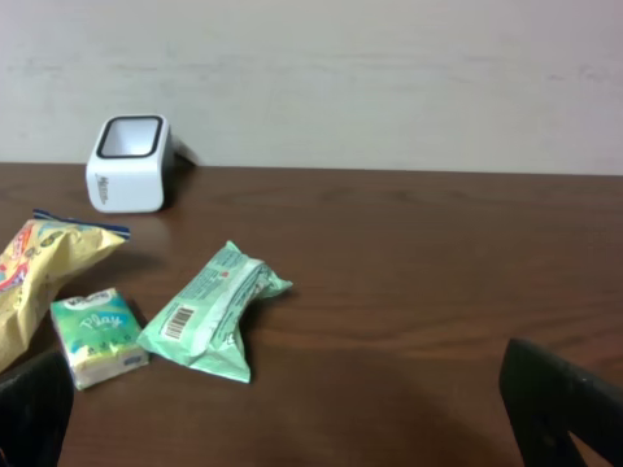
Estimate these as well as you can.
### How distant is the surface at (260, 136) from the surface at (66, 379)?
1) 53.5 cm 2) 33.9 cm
1) 53.5 cm

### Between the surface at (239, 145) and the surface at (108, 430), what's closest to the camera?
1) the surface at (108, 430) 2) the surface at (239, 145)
1) the surface at (108, 430)

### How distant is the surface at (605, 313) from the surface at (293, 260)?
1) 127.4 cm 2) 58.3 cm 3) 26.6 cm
3) 26.6 cm

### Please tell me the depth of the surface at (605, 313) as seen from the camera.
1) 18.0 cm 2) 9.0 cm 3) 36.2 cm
3) 36.2 cm

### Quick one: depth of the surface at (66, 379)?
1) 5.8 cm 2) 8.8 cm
2) 8.8 cm

